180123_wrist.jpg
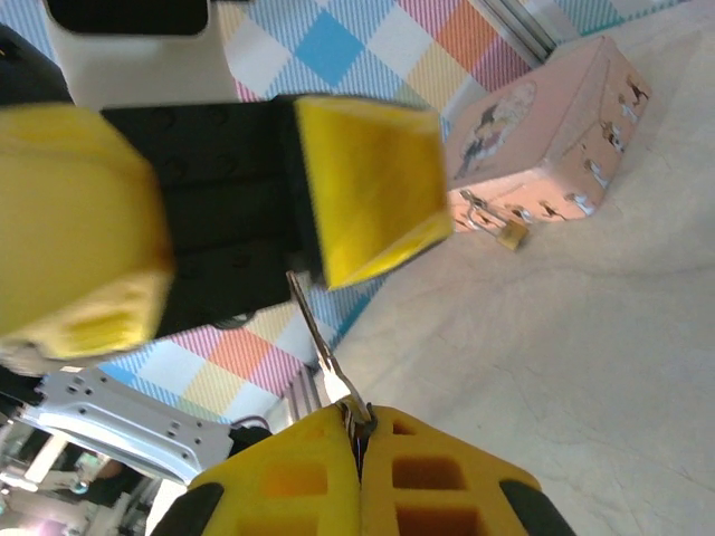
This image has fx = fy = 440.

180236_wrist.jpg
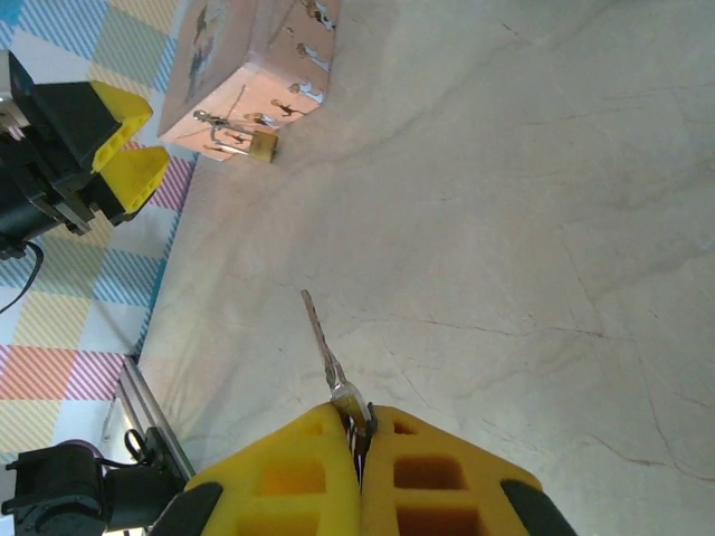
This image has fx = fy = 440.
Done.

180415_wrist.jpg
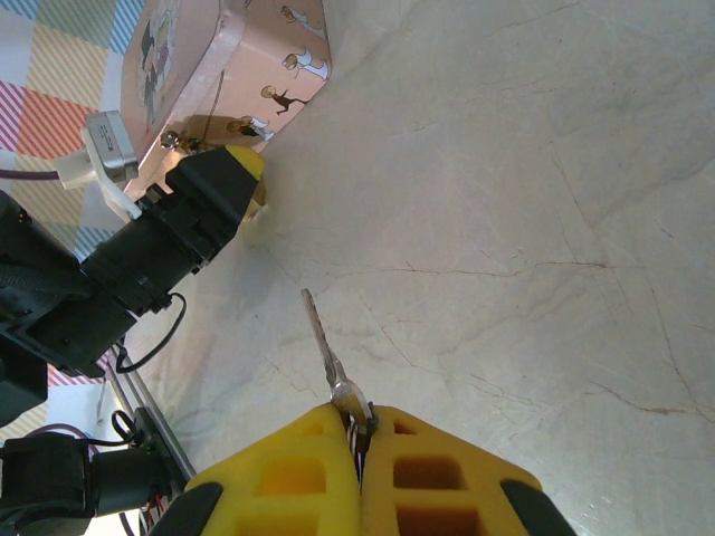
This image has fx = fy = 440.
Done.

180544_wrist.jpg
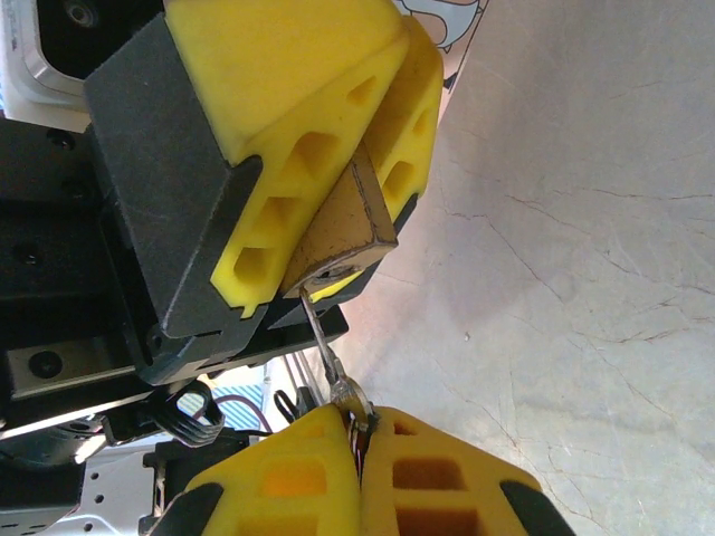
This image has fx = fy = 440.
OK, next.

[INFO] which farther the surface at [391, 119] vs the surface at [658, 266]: the surface at [658, 266]
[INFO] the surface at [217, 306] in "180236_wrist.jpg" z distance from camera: 512 mm
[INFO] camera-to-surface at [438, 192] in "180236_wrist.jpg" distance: 293 mm
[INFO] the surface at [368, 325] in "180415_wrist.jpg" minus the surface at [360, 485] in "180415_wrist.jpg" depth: 199 mm
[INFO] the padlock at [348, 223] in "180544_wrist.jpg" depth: 85 mm
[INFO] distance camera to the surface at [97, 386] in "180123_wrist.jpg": 440 mm
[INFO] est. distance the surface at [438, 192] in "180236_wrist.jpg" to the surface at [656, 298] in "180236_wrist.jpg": 144 mm
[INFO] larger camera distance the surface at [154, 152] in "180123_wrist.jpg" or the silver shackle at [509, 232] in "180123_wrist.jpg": the silver shackle at [509, 232] in "180123_wrist.jpg"
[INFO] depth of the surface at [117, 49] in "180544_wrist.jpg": 128 mm
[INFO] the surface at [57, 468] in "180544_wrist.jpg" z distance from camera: 170 mm
